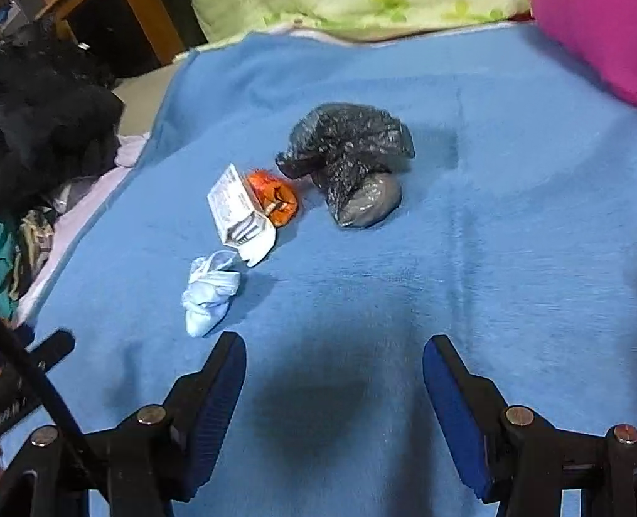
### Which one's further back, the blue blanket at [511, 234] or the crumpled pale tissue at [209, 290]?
the crumpled pale tissue

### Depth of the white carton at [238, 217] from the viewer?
330 millimeters

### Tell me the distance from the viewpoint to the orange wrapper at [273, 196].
334 millimeters

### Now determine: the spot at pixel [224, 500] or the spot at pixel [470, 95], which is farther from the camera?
the spot at pixel [470, 95]

